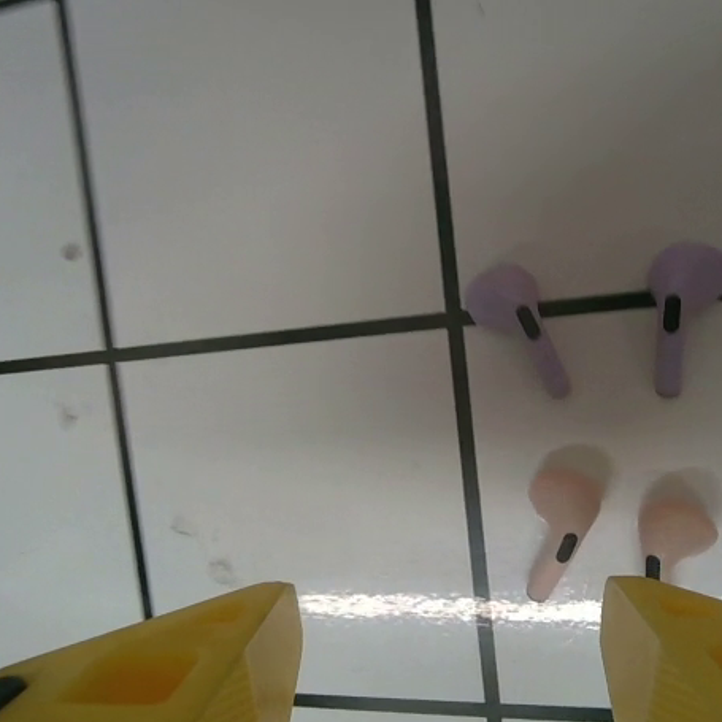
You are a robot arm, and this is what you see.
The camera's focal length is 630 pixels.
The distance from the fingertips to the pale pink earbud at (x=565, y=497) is 6.2 centimeters.
